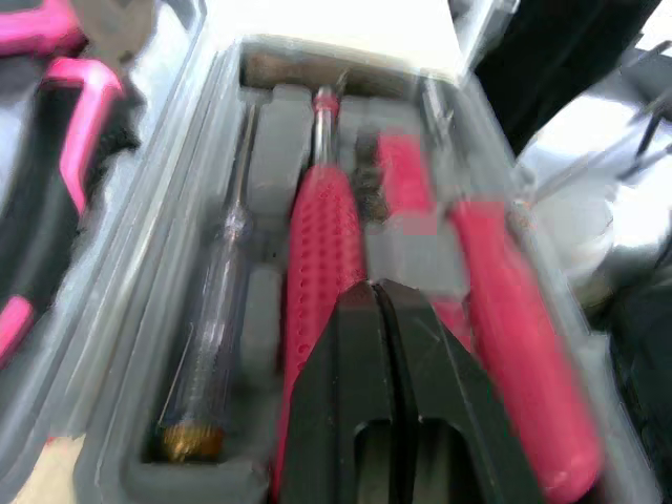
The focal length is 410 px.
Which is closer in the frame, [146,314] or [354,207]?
[146,314]

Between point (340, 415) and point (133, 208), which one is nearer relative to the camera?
point (340, 415)

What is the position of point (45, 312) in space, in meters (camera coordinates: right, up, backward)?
(-0.071, -0.014, -0.098)

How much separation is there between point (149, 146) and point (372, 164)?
7.6 centimetres

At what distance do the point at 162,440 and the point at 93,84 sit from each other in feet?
0.361

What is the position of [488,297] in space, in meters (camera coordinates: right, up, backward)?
(0.040, -0.012, -0.111)

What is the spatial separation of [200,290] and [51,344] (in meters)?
0.035

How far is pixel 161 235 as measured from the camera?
0.113 meters

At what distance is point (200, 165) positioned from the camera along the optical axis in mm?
133

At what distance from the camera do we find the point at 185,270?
11.1cm

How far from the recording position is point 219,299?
107mm

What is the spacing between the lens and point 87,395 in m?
0.087

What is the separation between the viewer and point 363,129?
0.534 feet

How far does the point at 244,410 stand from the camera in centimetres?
9.8

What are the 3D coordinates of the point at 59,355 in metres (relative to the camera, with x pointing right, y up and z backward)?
(-0.063, -0.023, -0.091)

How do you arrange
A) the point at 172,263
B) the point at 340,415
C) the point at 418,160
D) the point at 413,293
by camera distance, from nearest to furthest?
1. the point at 340,415
2. the point at 413,293
3. the point at 172,263
4. the point at 418,160

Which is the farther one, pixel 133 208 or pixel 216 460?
pixel 133 208

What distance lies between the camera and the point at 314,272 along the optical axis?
0.358 feet

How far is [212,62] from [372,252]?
4.31 inches

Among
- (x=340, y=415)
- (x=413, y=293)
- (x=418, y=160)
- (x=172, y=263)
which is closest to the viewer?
(x=340, y=415)

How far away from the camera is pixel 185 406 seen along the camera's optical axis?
9.0cm
